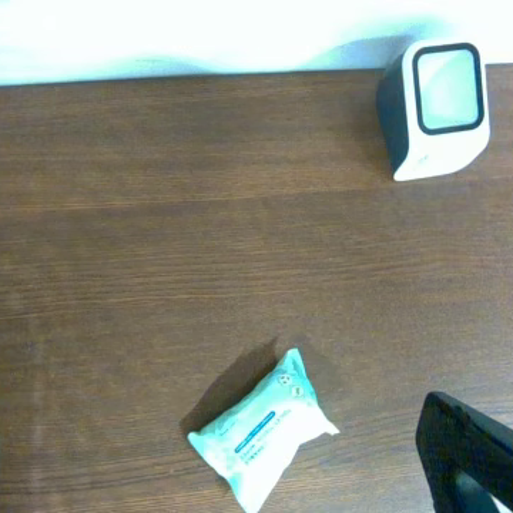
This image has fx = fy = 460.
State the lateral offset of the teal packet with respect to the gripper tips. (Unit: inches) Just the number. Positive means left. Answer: -1.9
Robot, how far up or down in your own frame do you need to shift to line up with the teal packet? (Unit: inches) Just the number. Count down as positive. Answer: 10.3
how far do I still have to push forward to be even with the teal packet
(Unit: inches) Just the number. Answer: 9.0
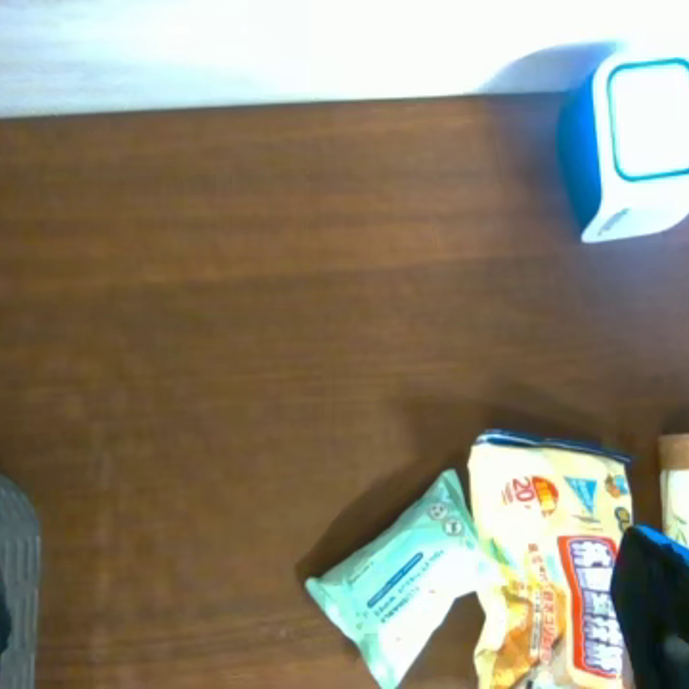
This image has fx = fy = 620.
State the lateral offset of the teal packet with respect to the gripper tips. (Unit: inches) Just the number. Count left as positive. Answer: -2.0
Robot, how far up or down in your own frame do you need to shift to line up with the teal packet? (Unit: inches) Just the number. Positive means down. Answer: 10.1
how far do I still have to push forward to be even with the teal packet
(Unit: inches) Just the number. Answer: 9.0
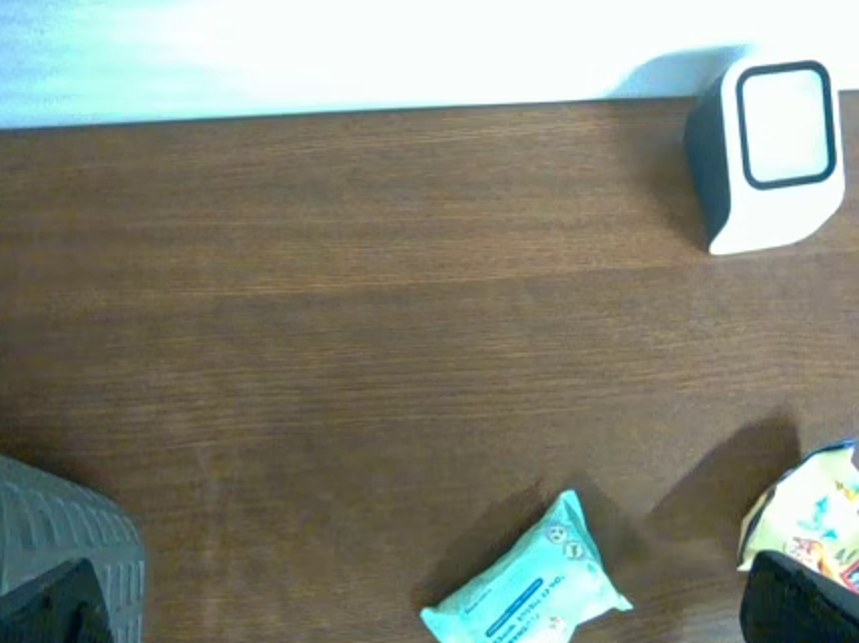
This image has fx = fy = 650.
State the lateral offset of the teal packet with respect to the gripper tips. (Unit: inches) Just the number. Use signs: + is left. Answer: -1.9
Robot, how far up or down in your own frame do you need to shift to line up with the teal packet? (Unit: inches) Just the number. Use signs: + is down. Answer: 10.3
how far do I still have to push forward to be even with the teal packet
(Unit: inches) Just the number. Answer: 9.0
